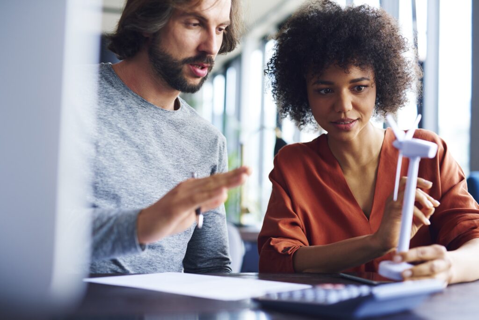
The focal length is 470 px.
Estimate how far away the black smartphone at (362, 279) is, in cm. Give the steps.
Edges: (338, 274), (389, 283)
Physical span across the line of sight ≈ 10.7 cm
Span in pixels = √((389 - 338)² + (283 - 274)²) = 52 px
Distance = focal length × physical span / span in pixels = 470 × 10.7 / 52 = 96.7 cm
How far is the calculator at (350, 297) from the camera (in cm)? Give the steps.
Edges: (254, 298), (444, 289)
Physical span across the line of sight ≈ 25.5 cm
Span in pixels = √((444 - 254)² + (298 - 289)²) = 190 px
Distance = focal length × physical span / span in pixels = 470 × 25.5 / 190 = 63.1 cm
